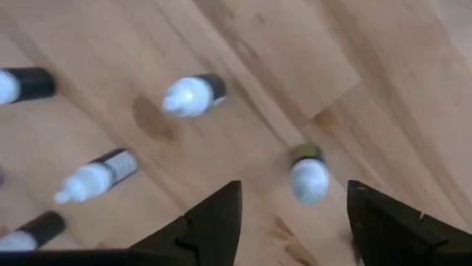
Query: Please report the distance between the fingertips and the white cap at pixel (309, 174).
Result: Distance is 18 mm.
